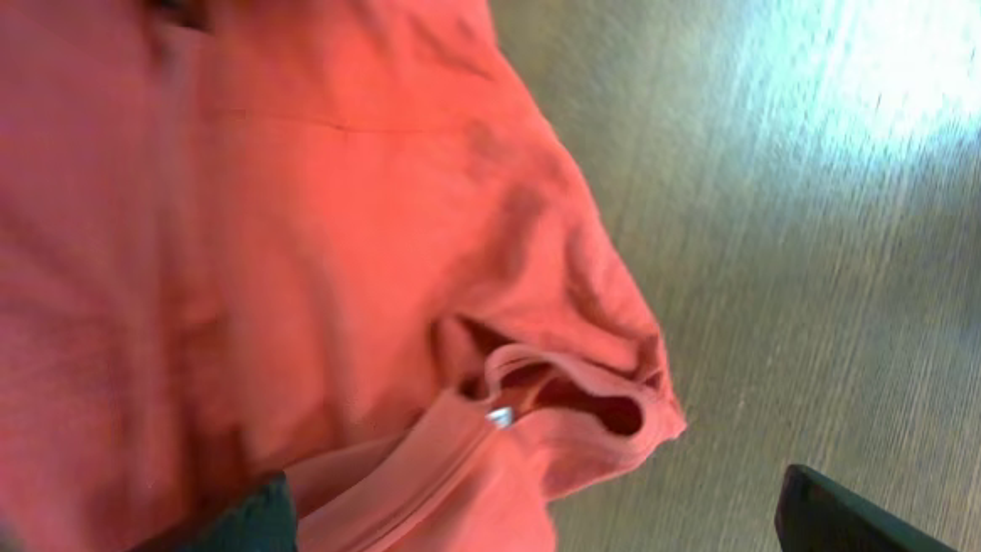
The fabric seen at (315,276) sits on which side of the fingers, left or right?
left

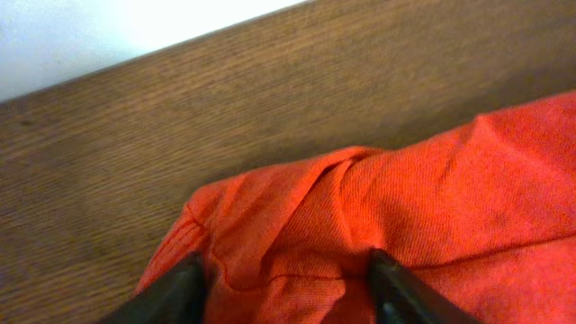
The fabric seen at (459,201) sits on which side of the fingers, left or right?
right

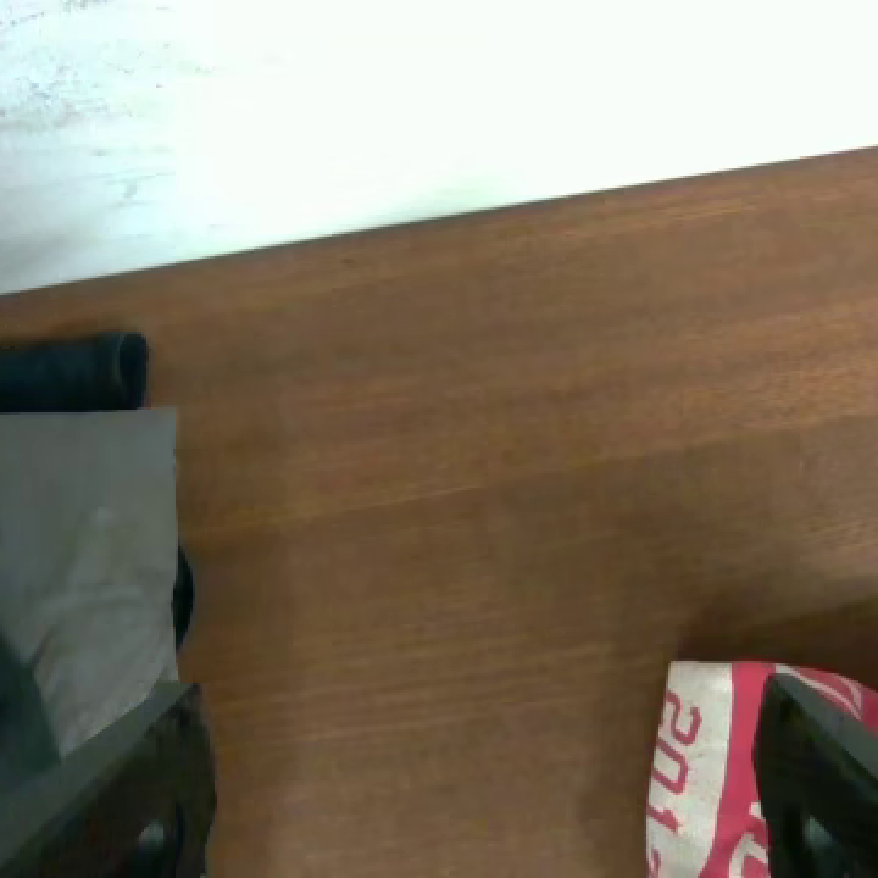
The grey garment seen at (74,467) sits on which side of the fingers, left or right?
left

